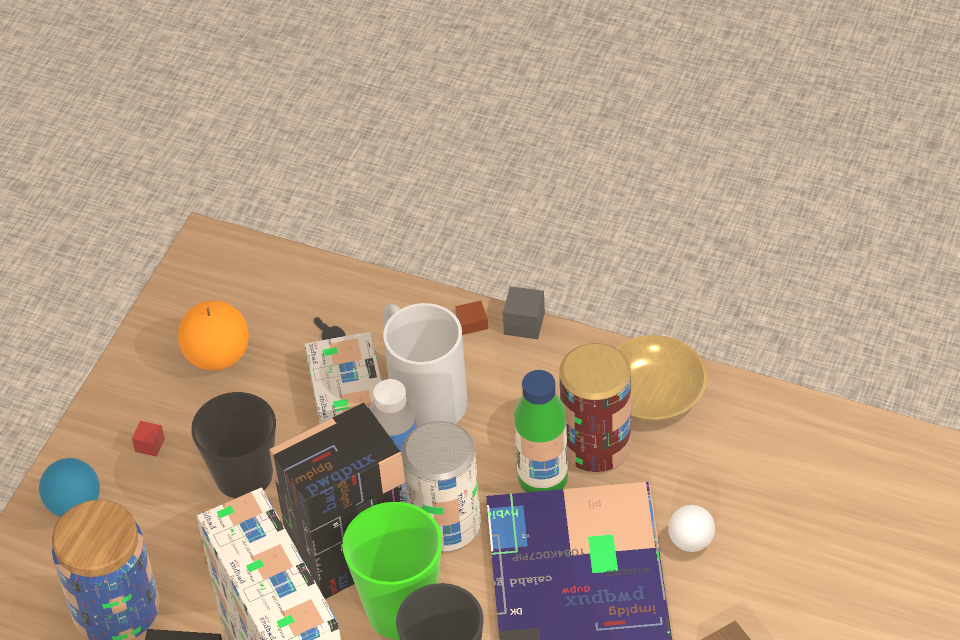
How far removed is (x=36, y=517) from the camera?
2.344m

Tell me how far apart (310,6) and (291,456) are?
1.728 m

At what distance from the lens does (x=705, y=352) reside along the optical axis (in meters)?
3.331

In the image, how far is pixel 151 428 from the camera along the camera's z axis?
7.798ft

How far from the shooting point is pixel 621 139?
11.768 ft

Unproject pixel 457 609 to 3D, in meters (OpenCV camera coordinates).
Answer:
(-0.020, 0.254, 2.164)

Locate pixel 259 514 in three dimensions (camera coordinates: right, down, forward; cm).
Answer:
(-18.4, 16.2, 206.3)

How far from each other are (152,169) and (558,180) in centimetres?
59.1

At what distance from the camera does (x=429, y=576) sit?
2.165 m

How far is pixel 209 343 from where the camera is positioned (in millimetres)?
2400

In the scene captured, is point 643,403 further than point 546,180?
No

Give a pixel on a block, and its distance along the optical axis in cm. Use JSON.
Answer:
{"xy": [148, 438], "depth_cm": 236.9}

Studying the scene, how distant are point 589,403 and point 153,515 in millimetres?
431

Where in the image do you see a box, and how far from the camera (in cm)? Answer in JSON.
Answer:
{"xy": [334, 488], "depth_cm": 215.7}

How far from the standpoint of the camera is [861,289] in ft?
11.116

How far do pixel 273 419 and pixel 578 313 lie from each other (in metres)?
1.132

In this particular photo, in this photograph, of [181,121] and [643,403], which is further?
[181,121]

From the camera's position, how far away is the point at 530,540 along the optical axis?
7.501 feet

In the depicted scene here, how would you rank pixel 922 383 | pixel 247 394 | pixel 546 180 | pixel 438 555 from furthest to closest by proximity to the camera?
pixel 546 180, pixel 922 383, pixel 247 394, pixel 438 555
